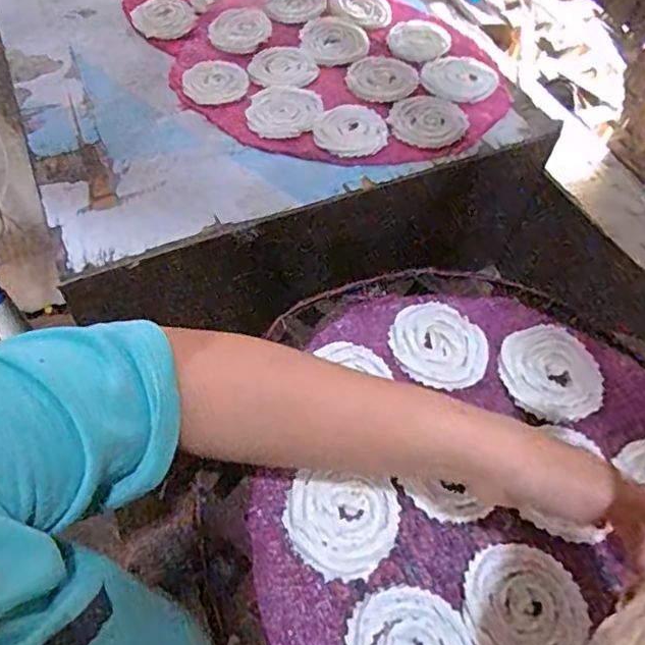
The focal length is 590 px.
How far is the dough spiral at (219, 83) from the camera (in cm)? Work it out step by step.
Endpoints: (181, 83), (249, 83)
Real size ≈ 7.6 cm
Size in the image = 249 - 181 = 68 px
Depth = focal length × real size / size in the image = 590 × 7.6 / 68 = 65.9 cm
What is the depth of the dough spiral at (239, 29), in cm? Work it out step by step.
Endpoints: (207, 31), (272, 31)
Real size ≈ 7.8 cm
Size in the image = 272 - 207 = 65 px
Depth = focal length × real size / size in the image = 590 × 7.8 / 65 = 70.8 cm
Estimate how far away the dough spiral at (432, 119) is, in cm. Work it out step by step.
Endpoints: (387, 122), (469, 122)
Real size ≈ 8.6 cm
Size in the image = 469 - 387 = 82 px
Depth = focal length × real size / size in the image = 590 × 8.6 / 82 = 61.9 cm
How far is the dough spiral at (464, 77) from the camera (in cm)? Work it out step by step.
Endpoints: (420, 80), (499, 80)
Real size ≈ 8.9 cm
Size in the image = 499 - 420 = 79 px
Depth = focal length × real size / size in the image = 590 × 8.9 / 79 = 66.5 cm
